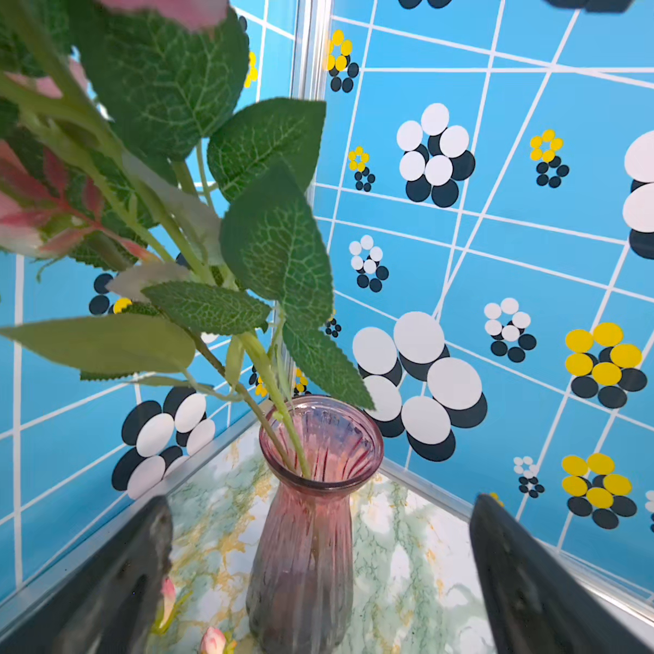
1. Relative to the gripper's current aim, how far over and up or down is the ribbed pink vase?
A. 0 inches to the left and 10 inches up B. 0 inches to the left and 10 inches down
B.
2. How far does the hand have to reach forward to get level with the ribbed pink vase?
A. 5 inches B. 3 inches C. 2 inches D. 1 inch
A.
